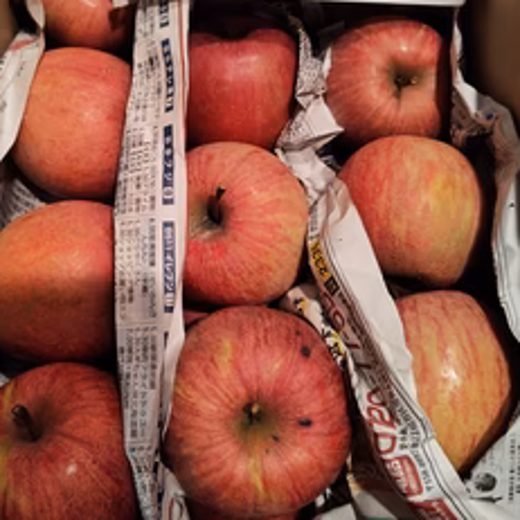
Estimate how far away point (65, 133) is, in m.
0.321
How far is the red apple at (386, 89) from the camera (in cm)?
40.6
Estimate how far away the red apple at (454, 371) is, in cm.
32.1
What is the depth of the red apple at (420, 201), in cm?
35.1
